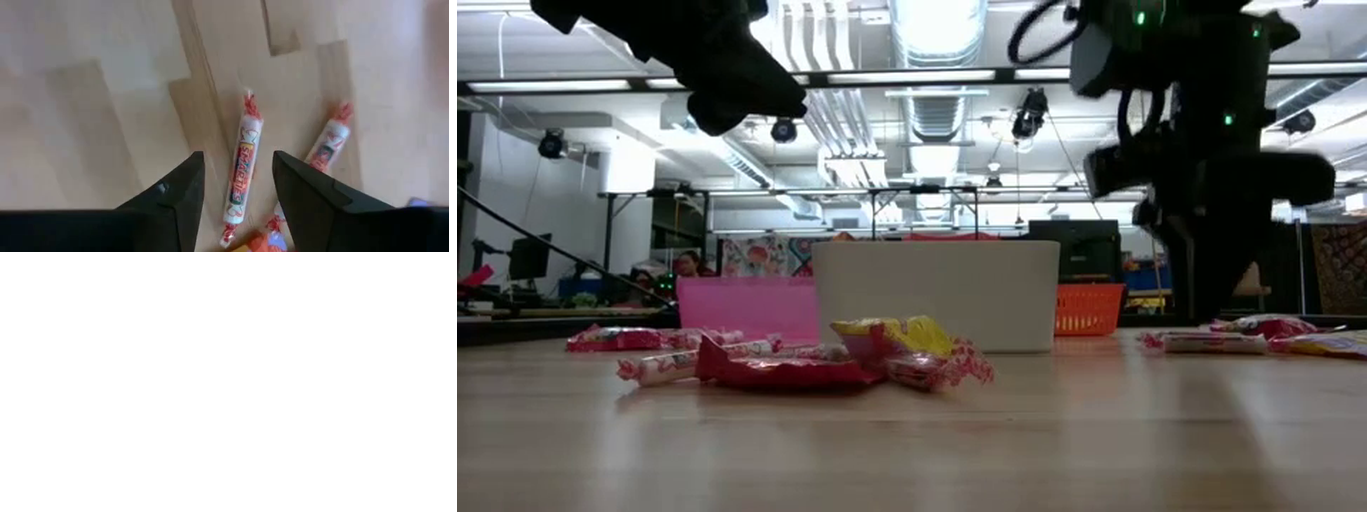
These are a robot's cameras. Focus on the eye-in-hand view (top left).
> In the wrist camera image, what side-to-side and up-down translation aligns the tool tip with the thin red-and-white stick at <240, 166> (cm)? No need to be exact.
Left: 0 cm, then down: 1 cm.
